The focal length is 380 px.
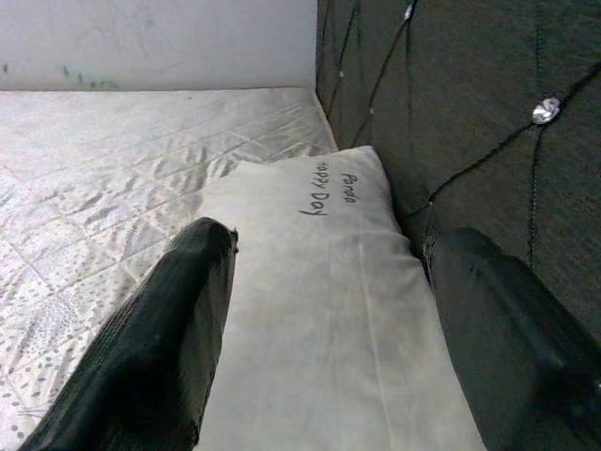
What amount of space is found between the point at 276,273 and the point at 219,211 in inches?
6.22

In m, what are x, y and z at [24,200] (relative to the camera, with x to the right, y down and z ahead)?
(-0.541, -0.043, 0.760)

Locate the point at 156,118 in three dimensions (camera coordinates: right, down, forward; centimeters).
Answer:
(-40.4, -29.3, 108.9)

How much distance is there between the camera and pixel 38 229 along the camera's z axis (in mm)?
689

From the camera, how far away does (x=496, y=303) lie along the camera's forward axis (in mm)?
71

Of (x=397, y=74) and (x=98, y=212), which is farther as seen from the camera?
(x=98, y=212)

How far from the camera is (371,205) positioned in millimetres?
485

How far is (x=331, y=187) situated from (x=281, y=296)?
0.196 m

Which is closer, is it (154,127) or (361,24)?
(361,24)

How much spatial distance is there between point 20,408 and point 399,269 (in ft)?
1.462

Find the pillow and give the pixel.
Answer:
(329, 310)

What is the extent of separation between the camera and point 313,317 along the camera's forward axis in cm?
32.9

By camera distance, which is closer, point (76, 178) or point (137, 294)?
point (137, 294)

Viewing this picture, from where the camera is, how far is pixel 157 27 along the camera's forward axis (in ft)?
3.909

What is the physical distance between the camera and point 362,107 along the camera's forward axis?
2.336ft

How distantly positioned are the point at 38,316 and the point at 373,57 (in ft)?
2.089

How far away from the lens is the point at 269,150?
933 millimetres

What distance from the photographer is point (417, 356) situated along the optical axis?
0.308 metres
